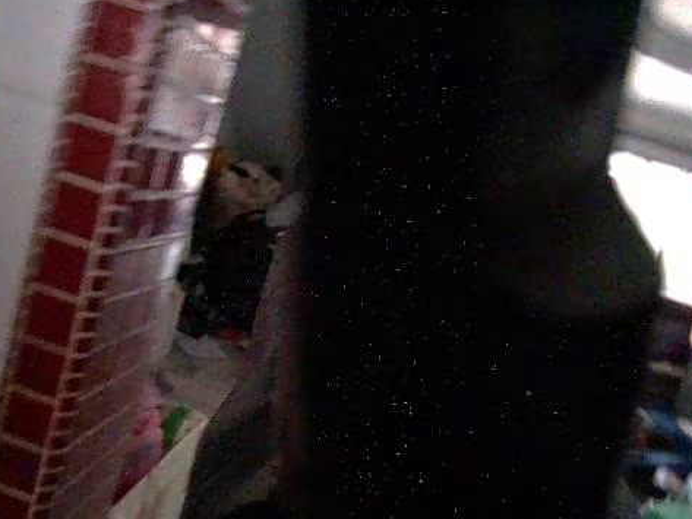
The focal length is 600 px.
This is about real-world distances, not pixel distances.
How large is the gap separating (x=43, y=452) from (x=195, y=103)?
34.6cm

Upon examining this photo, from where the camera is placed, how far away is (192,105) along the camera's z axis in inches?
22.51

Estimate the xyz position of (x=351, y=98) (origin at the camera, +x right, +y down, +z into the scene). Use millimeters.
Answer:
(0, -15, 54)

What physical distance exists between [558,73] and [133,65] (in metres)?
0.47

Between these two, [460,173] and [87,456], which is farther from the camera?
[87,456]

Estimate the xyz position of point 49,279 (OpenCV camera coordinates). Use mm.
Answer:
(-244, 17, 485)

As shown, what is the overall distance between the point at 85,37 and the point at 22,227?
159mm

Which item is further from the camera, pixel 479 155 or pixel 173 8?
pixel 173 8

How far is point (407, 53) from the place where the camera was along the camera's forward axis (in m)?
0.05

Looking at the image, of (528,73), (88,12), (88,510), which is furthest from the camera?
(88,510)

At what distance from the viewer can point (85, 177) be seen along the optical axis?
474 millimetres

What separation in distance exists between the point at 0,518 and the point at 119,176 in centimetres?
32.8

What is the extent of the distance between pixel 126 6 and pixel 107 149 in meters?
0.11

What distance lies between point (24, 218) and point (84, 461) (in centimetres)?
25.4

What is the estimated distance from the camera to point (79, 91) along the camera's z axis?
0.47 metres

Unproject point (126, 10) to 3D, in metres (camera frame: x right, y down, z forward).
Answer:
(-0.168, -0.190, 0.457)

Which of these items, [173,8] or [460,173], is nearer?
[460,173]

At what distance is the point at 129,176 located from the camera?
49.1 cm

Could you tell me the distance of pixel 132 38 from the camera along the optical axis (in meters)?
0.46

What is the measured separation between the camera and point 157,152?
524mm

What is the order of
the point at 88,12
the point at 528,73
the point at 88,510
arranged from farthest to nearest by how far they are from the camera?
the point at 88,510
the point at 88,12
the point at 528,73

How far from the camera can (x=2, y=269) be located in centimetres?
48.5

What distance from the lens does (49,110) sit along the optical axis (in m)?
0.47
